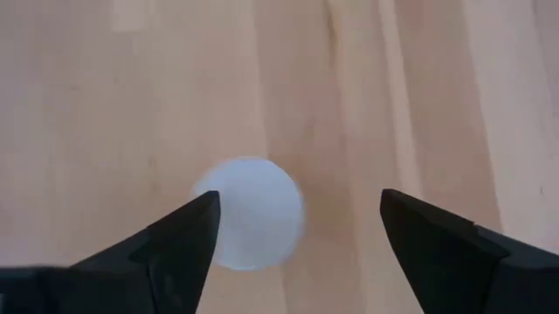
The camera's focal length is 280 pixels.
How far back from the lens is the cap near x=249, y=212 (inches)?
4.5 inches.
Of the spot at x=55, y=258 and the spot at x=151, y=237, which lies nearer to the camera?
The spot at x=151, y=237.
Guess how far the spot at x=217, y=132 is from the lens. [inches]
7.3 inches.
Work out how far the spot at x=160, y=52 is from the camera's viewpoint. [inches]
7.5 inches.
I need to know: is the spot at x=240, y=32 over 10 inches from the camera?
Nope.
What is the distance between the camera and the spot at x=167, y=17 (inches)?
7.6 inches.
i need the depth for the spot at x=538, y=133
[inches]
7.2 inches.
